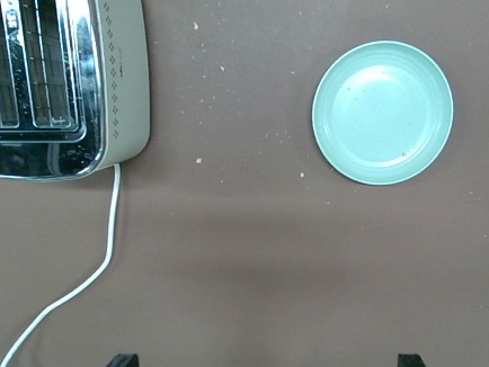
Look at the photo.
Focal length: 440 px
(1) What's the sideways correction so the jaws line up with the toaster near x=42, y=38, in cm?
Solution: left by 25.2
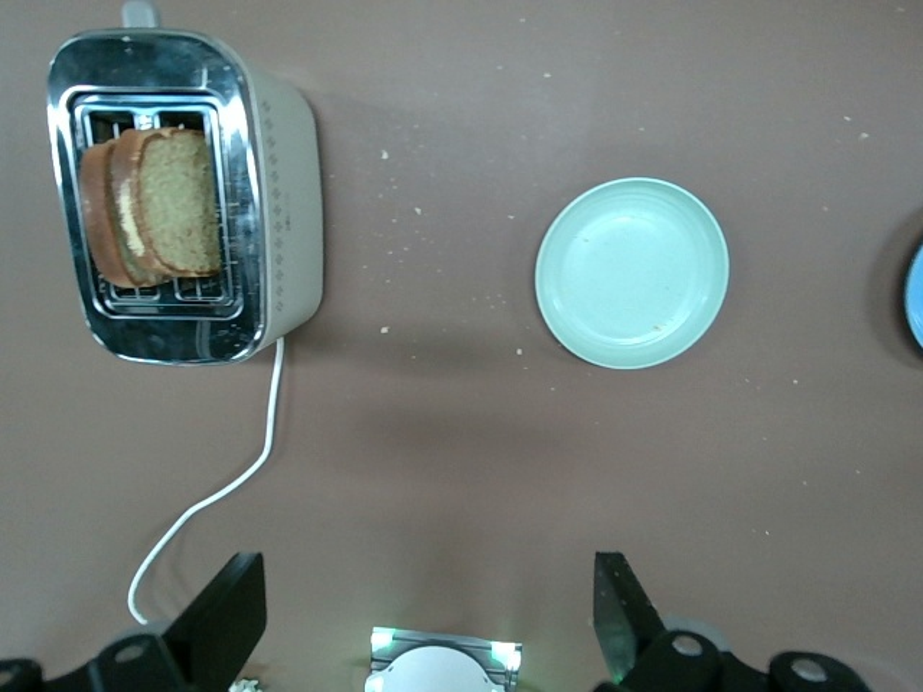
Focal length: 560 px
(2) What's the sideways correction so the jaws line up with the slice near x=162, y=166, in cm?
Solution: left by 20.2
